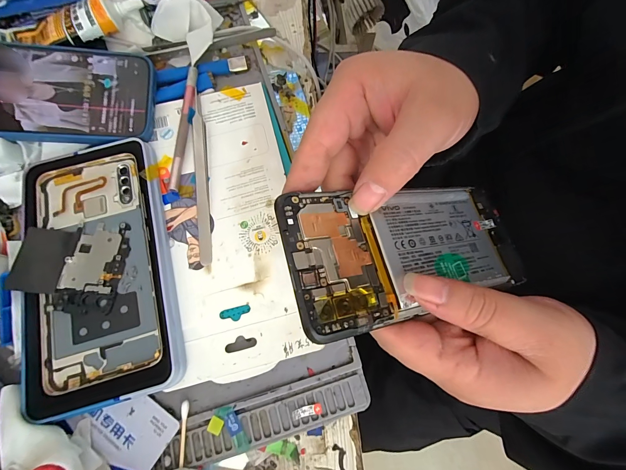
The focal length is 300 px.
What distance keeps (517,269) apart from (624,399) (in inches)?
3.05

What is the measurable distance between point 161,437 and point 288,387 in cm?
8.6

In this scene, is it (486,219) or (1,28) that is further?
(1,28)

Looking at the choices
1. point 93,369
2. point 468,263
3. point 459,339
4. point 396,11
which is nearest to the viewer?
point 459,339

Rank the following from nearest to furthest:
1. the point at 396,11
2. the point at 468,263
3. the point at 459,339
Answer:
the point at 459,339 < the point at 468,263 < the point at 396,11

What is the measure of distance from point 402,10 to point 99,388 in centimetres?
86.9

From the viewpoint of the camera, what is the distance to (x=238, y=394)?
8.02 inches

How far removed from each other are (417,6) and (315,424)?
0.832m

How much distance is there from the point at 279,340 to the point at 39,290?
0.554ft

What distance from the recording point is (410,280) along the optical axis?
14.8 cm

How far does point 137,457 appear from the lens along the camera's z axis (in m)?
0.191

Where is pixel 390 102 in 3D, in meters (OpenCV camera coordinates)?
(0.041, -0.069, 0.158)

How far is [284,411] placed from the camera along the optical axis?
20.3 centimetres

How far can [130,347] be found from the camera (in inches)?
7.94

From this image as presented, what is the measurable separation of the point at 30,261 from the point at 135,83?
16.2 centimetres

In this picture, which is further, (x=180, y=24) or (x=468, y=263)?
(x=180, y=24)

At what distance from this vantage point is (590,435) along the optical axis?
14.7 cm

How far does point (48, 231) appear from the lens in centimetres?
22.1

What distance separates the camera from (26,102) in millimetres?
237

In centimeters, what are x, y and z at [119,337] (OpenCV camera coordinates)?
(-13.2, 6.9, 20.4)

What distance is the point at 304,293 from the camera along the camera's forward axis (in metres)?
0.132

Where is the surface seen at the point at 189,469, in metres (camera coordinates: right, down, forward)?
(-0.079, 0.149, 0.191)

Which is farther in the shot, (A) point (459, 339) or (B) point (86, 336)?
(B) point (86, 336)
